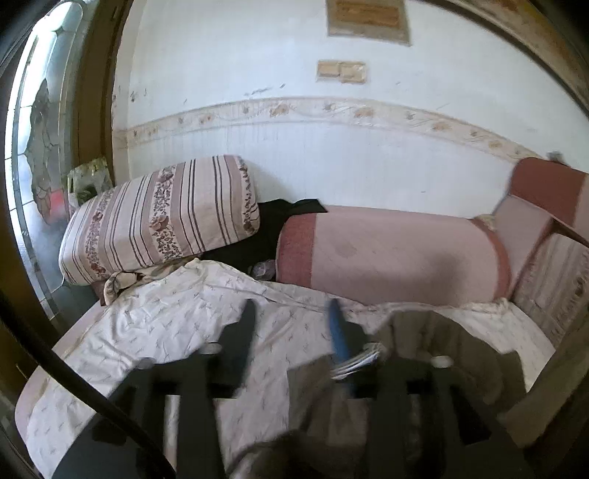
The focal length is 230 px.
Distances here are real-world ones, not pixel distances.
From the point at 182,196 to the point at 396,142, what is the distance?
2.433ft

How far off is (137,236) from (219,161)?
356 millimetres

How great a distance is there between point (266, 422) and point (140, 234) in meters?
0.56

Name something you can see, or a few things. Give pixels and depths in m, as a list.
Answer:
- white floral sheet (165, 324): 0.477 m
- striped pillow (158, 217): 0.553 m
- jacket (459, 342): 0.305 m
- dark garment (279, 220): 0.723 m
- pink bolster (387, 254): 0.581 m

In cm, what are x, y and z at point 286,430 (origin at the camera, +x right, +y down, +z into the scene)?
(-1.1, 30.3, 28.1)

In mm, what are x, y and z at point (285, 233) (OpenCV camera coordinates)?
(-21, -36, 679)

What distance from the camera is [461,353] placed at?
0.28 metres

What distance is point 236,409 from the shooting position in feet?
1.02

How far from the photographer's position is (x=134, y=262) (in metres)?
0.56

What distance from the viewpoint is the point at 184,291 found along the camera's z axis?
580 millimetres

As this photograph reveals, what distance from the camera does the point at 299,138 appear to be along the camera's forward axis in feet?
2.47

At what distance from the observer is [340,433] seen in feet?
0.78

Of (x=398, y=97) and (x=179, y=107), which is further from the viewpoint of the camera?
(x=179, y=107)

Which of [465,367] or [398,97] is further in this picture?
[398,97]

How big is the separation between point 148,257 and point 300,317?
46.9 cm

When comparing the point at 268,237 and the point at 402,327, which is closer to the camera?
the point at 402,327

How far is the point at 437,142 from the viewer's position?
66.5 cm

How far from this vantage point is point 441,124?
634 millimetres
